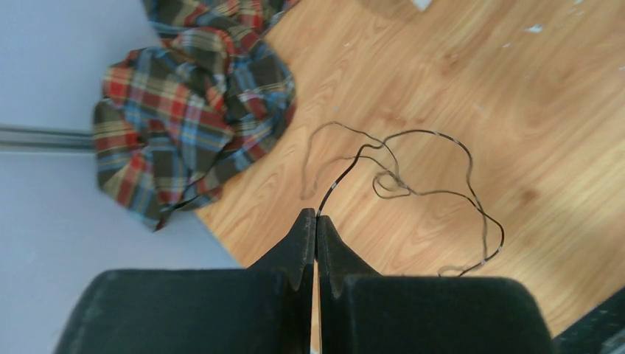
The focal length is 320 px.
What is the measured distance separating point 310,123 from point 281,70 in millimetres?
85

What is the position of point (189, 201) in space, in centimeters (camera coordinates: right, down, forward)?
(-20.8, 3.5, 51.5)

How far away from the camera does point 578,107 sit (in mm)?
314

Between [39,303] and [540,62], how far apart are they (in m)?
0.590

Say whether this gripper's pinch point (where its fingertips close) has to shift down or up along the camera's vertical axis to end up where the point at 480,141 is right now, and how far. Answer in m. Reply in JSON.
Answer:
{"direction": "up", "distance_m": 0.061}

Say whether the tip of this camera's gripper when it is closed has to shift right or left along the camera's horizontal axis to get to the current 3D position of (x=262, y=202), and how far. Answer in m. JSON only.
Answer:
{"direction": "left", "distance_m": 0.084}

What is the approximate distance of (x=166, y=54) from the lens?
50.1 centimetres

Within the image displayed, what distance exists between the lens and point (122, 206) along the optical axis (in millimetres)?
514

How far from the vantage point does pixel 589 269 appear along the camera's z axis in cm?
31.6

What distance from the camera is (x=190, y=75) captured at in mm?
483

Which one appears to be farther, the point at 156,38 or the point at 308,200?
the point at 156,38

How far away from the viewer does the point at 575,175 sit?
1.041 ft

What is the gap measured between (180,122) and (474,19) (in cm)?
40.4

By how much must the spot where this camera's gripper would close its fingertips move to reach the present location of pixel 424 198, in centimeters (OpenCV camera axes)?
(12.8, 0.3, 23.3)

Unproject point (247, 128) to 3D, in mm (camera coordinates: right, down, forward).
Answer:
(-103, -75, 463)

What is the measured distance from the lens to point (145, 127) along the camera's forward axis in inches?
19.40

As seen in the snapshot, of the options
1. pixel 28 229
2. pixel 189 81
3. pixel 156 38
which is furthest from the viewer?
pixel 156 38

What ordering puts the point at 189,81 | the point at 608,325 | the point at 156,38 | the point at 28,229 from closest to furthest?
the point at 608,325 → the point at 28,229 → the point at 189,81 → the point at 156,38

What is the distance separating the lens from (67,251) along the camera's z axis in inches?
15.86

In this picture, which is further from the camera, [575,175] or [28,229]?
[28,229]

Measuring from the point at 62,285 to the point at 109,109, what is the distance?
0.276 metres

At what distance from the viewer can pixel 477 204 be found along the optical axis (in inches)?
14.09

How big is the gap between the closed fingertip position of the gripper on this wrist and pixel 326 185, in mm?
289

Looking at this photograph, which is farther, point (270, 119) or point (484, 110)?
point (270, 119)

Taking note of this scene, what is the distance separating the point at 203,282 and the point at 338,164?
39.8 centimetres

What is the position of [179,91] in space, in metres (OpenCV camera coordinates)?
(-0.203, -0.130, 0.464)

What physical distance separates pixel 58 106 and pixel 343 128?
1.513 ft
